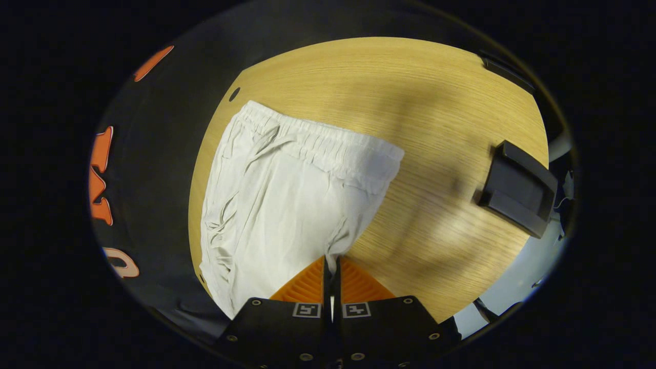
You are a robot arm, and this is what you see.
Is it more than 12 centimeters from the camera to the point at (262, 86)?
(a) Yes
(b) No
a
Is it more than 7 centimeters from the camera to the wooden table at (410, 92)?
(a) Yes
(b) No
a
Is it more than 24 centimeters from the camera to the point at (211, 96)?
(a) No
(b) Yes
b
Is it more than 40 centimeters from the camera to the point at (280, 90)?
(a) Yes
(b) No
b
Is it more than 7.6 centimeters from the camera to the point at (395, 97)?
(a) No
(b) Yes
b
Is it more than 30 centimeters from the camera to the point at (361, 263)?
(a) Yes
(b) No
b
